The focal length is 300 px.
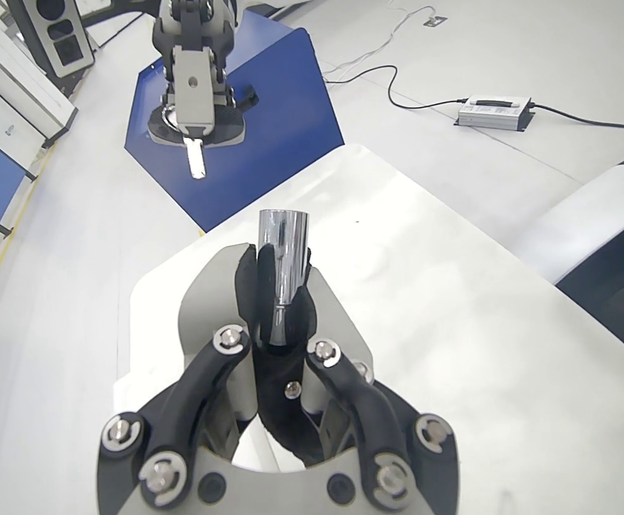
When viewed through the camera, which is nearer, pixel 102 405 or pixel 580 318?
pixel 580 318

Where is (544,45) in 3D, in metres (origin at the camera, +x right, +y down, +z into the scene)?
(1.199, -1.094, 1.611)

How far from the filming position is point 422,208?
48.4 cm

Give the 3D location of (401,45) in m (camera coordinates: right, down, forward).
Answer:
(0.610, -1.449, 2.147)

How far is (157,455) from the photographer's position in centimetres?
5.6

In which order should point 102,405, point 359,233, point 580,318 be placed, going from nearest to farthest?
point 580,318, point 359,233, point 102,405

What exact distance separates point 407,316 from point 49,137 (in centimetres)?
684.3

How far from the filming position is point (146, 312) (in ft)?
1.896

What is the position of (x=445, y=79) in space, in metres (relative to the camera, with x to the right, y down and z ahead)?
(0.730, -0.976, 1.738)

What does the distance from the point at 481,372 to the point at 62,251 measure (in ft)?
9.998

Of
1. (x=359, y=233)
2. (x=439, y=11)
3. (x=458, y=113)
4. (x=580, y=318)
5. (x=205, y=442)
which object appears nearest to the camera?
(x=205, y=442)

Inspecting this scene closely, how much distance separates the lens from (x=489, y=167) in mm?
1273

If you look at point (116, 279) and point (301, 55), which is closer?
point (301, 55)

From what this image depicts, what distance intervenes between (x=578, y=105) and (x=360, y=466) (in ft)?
5.838

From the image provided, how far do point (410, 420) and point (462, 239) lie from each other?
40.3 cm

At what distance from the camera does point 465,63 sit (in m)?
1.760

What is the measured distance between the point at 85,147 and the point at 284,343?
16.994ft

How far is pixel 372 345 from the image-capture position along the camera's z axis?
38.3 cm

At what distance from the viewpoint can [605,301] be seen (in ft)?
2.060

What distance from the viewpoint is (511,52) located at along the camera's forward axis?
167.1 centimetres

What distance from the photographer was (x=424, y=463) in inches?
2.56

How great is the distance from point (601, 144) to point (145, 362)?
5.322 ft

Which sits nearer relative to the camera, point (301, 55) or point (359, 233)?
point (359, 233)
